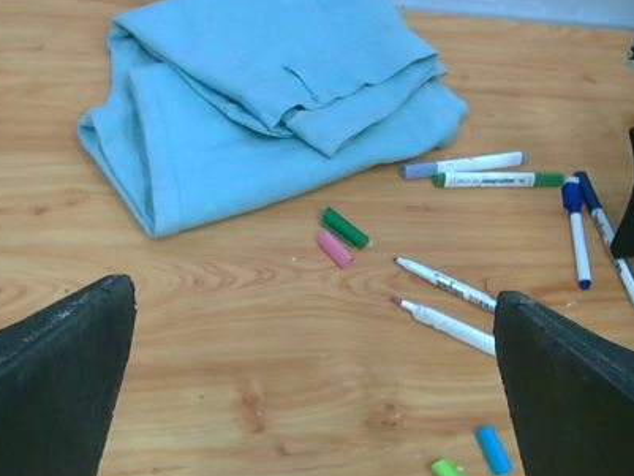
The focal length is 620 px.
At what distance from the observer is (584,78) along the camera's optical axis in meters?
0.651

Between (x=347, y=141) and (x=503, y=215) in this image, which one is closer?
(x=347, y=141)

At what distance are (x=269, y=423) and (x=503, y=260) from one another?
0.758ft

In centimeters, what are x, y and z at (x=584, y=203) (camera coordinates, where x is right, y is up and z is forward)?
(23.8, 3.1, 54.8)

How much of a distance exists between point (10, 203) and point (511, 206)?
0.400m

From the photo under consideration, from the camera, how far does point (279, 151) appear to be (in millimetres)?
482

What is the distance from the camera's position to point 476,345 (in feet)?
1.467

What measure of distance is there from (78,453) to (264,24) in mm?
489

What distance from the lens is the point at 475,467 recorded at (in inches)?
15.91

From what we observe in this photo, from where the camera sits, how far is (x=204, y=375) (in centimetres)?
40.3

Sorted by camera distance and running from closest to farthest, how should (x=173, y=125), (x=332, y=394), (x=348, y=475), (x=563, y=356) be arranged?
(x=563, y=356) < (x=348, y=475) < (x=332, y=394) < (x=173, y=125)

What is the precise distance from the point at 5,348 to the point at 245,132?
15.90 inches

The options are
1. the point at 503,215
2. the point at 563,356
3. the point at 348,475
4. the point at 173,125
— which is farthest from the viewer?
the point at 503,215

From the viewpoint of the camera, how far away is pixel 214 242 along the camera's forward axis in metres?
0.459

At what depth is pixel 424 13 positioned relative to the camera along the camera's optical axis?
2.173ft

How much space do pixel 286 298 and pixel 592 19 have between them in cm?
54.2

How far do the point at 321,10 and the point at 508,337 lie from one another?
492mm

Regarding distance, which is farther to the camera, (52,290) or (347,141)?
(347,141)

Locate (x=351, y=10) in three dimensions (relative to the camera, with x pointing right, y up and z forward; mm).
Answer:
(33, 214, 573)

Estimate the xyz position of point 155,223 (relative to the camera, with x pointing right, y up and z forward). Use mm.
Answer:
(-113, 10, 433)

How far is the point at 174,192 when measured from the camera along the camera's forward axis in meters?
0.441

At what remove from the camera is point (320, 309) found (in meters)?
0.445

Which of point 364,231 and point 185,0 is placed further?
point 185,0
